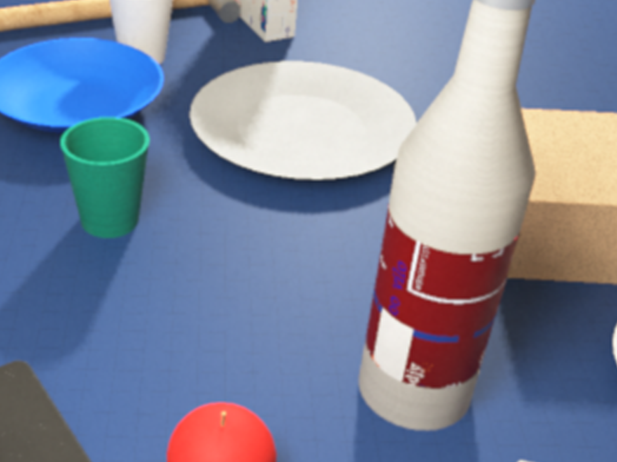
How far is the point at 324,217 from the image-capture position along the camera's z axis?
79.1 cm

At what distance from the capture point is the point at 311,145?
2.862 ft

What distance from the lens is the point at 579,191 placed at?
0.72m

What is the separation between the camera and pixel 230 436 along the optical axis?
1.709ft

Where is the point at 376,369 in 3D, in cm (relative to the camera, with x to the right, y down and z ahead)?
(4.3, 9.0, 60.7)

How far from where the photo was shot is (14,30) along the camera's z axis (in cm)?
102.5

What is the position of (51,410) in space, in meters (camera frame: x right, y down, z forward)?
(-0.168, 0.118, 0.586)

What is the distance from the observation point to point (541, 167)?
2.425 feet

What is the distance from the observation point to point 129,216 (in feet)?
2.42

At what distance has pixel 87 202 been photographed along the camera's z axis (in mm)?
718

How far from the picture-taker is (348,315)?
697mm
